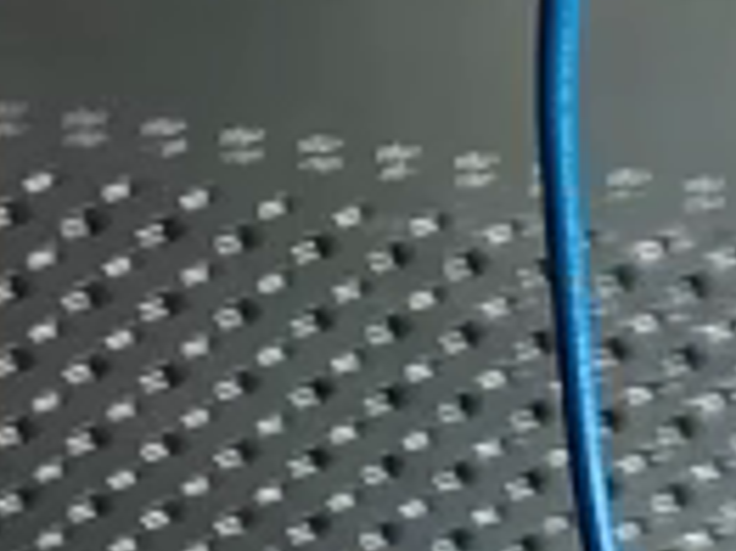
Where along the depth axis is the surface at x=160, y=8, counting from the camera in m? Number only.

0.451

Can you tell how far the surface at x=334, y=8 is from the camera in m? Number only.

0.443

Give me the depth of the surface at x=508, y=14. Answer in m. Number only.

0.436

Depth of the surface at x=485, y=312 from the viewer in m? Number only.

0.455

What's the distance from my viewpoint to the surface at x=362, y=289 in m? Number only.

0.460

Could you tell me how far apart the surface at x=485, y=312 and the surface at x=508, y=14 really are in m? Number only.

0.078

